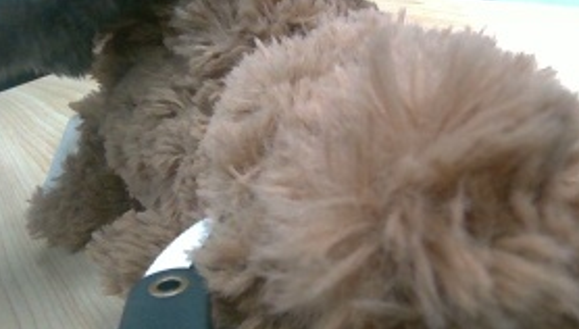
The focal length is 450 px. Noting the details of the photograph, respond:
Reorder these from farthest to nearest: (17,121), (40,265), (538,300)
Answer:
(17,121)
(40,265)
(538,300)

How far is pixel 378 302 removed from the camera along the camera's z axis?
0.196 feet

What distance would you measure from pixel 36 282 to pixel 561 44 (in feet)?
1.347

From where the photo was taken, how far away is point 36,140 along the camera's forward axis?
40.3cm

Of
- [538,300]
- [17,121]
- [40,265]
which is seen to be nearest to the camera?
[538,300]

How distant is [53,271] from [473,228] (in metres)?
0.234

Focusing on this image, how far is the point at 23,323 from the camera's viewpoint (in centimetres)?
21.2

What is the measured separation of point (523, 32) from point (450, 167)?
1.374 feet

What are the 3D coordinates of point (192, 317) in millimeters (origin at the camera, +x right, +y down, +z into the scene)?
(-14, 23, 68)

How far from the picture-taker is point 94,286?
223mm

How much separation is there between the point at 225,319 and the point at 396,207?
0.108 feet

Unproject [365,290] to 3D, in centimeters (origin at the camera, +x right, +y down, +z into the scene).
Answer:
(1.1, 1.8, 6.2)

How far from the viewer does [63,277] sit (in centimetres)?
23.4

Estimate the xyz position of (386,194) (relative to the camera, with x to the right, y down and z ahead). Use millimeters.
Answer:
(14, 4, 65)

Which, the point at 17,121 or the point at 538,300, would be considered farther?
the point at 17,121

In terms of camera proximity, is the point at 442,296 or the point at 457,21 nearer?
the point at 442,296

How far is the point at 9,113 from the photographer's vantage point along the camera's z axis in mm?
486

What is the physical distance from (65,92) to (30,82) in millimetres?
98

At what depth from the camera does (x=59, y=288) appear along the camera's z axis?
0.746 ft

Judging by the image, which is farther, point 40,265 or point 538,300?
point 40,265

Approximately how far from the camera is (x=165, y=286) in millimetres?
80

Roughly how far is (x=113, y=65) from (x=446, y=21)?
395 millimetres

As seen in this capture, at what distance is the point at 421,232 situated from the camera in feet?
0.198
